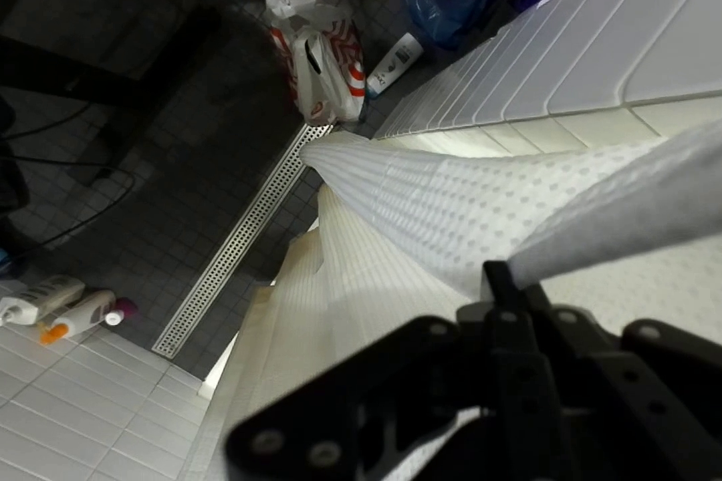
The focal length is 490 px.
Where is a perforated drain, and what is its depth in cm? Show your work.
Location: (277, 186)
Edges: (162, 354), (317, 127)
Size in pixels = √((317 - 162)² + (354 - 127)²) = 275 px
True size ≈ 83.9 cm
Depth = focal length · true size / size in pixels = 490 · 83.9 / 275 = 149.5 cm
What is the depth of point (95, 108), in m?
1.33
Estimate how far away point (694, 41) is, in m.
0.19
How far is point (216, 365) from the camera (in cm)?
152.7
